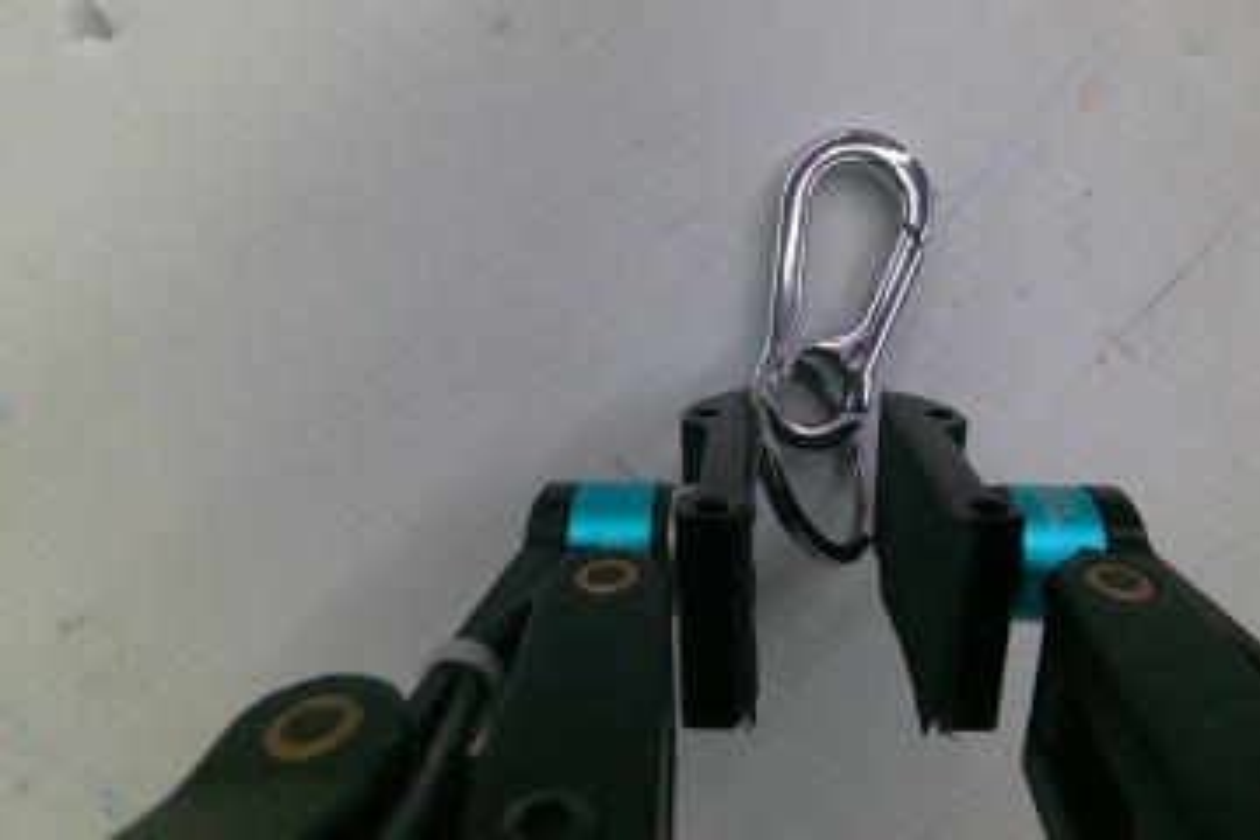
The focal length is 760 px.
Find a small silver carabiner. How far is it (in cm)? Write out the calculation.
Position in the image: (862, 152)
Edges: (818, 450), (867, 135)
Size in pixels = sqrt((867 - 818)^2 + (450 - 135)^2) = 319 px
True size: about 4.8 cm
Depth = focal length * true size / size in pixels = 760 * 4.8 / 319 = 11.4 cm
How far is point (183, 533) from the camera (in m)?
0.110
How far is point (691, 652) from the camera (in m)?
0.075
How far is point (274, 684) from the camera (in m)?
0.112
